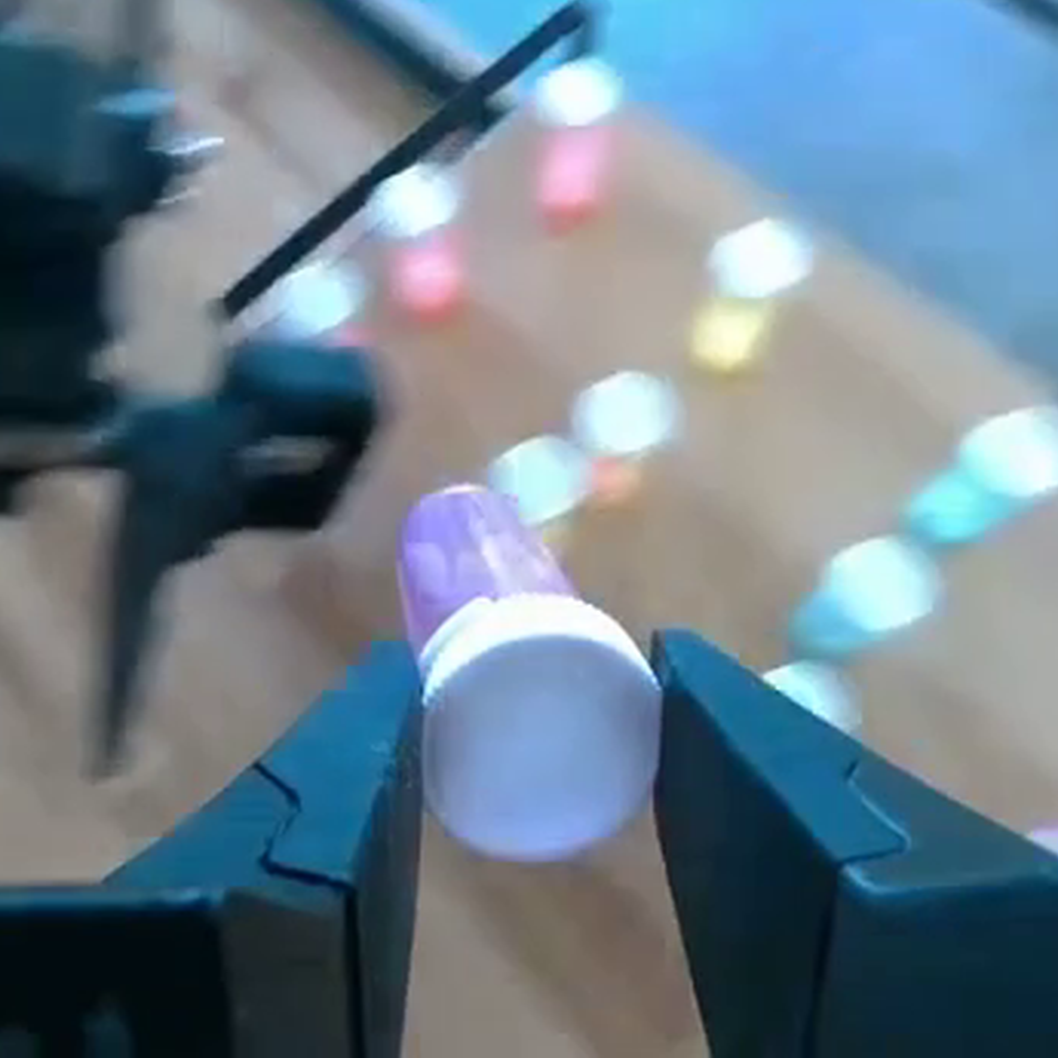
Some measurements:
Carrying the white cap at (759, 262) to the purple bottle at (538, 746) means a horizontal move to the left in the frame.
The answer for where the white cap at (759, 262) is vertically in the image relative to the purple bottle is up.
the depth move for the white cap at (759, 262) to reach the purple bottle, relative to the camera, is closer
